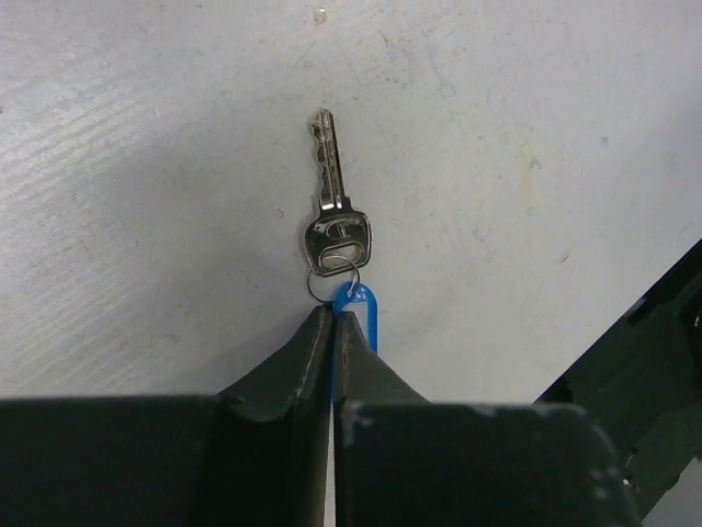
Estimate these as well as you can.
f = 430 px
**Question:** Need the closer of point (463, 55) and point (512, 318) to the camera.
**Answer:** Looks like point (463, 55).

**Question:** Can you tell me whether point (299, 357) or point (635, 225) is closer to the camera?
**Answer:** It looks like point (299, 357) is nearer.

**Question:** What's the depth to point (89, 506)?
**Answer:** About 0.029 m from the camera.

